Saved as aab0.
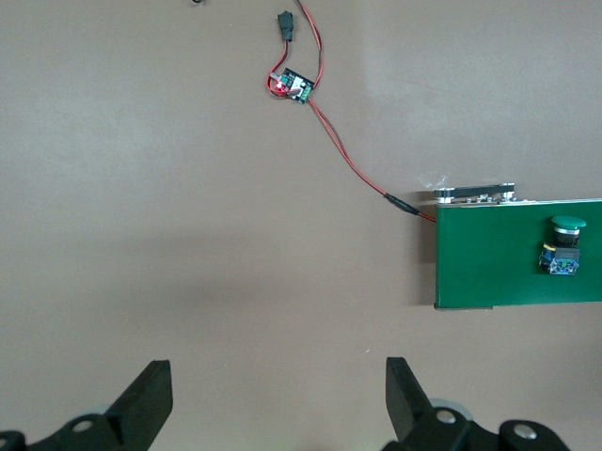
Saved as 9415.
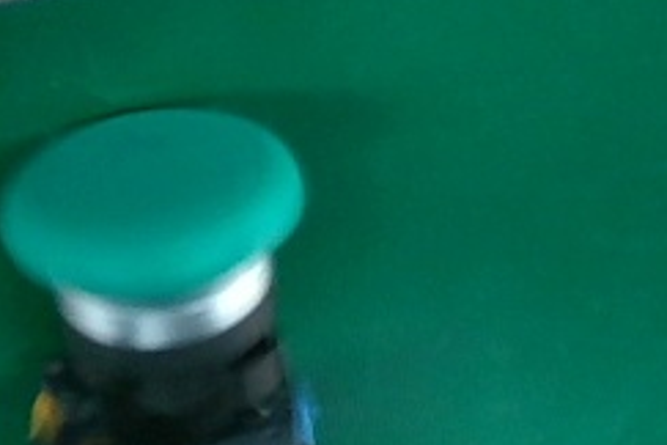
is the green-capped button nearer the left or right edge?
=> Left
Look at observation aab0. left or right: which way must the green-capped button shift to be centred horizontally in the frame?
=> Left
